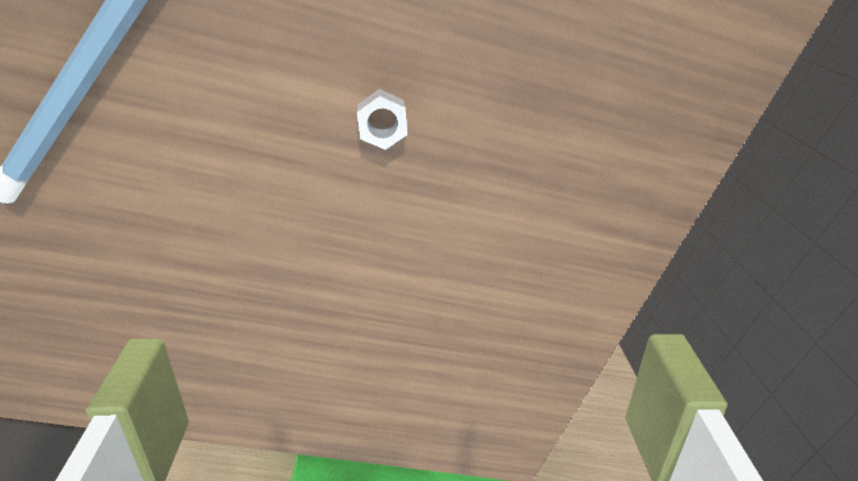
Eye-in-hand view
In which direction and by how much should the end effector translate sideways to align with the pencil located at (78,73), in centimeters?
I'd say 12.1 centimeters to the left.
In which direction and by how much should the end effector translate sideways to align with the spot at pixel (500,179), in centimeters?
I'd say 4.3 centimeters to the right.
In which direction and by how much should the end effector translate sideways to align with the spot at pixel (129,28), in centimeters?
I'd say 10.3 centimeters to the left.
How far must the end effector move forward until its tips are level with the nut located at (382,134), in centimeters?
Approximately 13.9 centimeters.
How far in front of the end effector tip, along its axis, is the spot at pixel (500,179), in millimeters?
About 149 millimeters along the axis.
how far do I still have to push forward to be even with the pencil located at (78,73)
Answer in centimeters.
About 13.0 centimeters, forward only.
